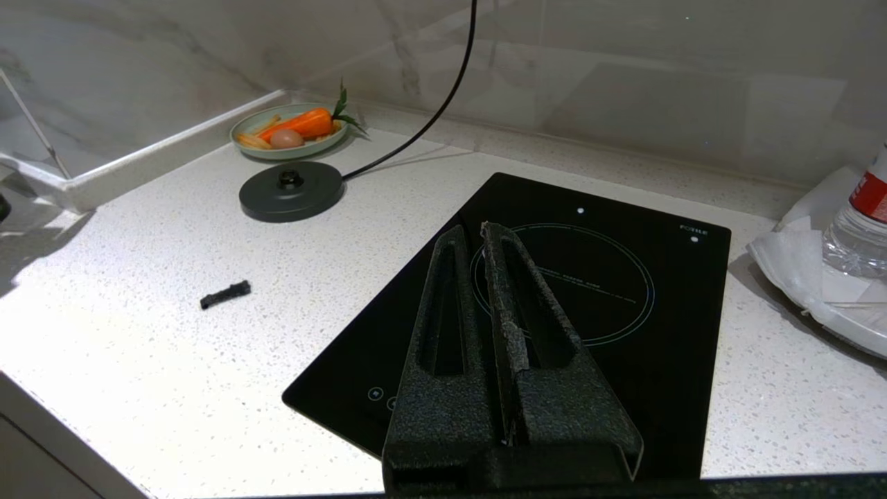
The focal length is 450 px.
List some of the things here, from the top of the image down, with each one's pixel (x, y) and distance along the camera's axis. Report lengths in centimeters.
- green plate: [253, 122], 78.4 cm
- orange carrot: [314, 123], 72.2 cm
- brown egg: [281, 138], 69.8 cm
- small black object: [294, 190], 60.3 cm
- black induction cooktop: [642, 288], 45.6 cm
- small black object: [243, 288], 48.1 cm
- white paper towel: [854, 309], 38.8 cm

